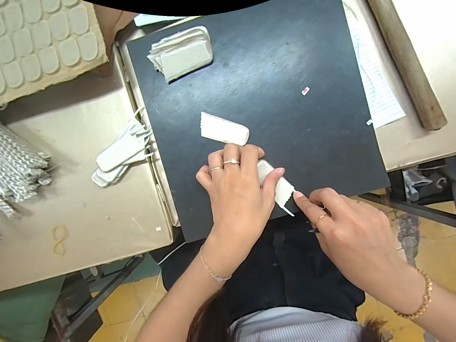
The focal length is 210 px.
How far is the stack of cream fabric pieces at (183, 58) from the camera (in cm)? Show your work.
Opposite edges: (150, 61), (209, 34)
True span ~ 8.7 cm
Apparent span = sqrt((209 - 150)**2 + (61 - 34)**2) = 65 px
Distance from the camera = focal length * true span / apparent span = 210 * 8.7 / 65 = 28.1 cm
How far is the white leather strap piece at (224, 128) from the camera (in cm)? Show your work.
Opposite edges: (200, 123), (248, 139)
True span ~ 7.2 cm
Apparent span = sqrt((248 - 200)**2 + (139 - 123)**2) = 51 px
Distance from the camera = focal length * true span / apparent span = 210 * 7.2 / 51 = 29.6 cm
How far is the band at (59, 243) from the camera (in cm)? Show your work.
Opposite edges: (60, 225), (60, 256)
True span ~ 5.0 cm
Apparent span = 256 - 225 = 31 px
Distance from the camera = focal length * true span / apparent span = 210 * 5.0 / 31 = 33.9 cm
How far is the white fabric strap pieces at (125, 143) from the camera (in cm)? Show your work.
Opposite edges: (150, 129), (100, 187)
True span ~ 11.7 cm
Apparent span = sqrt((150 - 100)**2 + (187 - 129)**2) = 77 px
Distance from the camera = focal length * true span / apparent span = 210 * 11.7 / 77 = 31.9 cm
